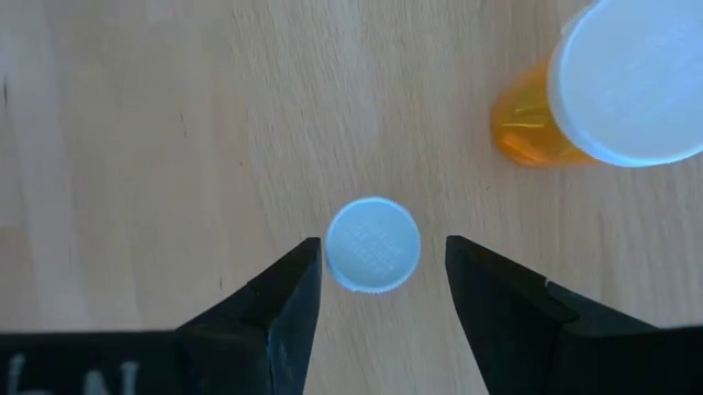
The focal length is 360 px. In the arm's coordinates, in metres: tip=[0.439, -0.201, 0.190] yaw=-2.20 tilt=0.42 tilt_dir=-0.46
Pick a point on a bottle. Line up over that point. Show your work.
Bottle: at (604, 105)
Where the gripper would land: (382, 255)
Gap right in the image ≈ 0.053 m
Gap up in the image ≈ 0.038 m
Image right, in the arm's axes = (cos(yaw), sin(yaw)) = (cos(-2.20), sin(-2.20)) = (-0.589, -0.808)
Image up, in the arm's axes = (-sin(yaw), cos(yaw)) = (0.808, -0.589)
Move = gap right × image right + gap up × image up = 0.053 × (-0.589, -0.808) + 0.038 × (0.808, -0.589) = (-0.001, -0.065) m
Target = tip + move = (0.439, -0.201) + (-0.001, -0.065) = (0.438, -0.266) m
Distance to move = √((-0.001)² + (-0.065)²) = 0.065 m
Lined up already (within 0.02 m)? 0.065 ≥ 0.02, so no
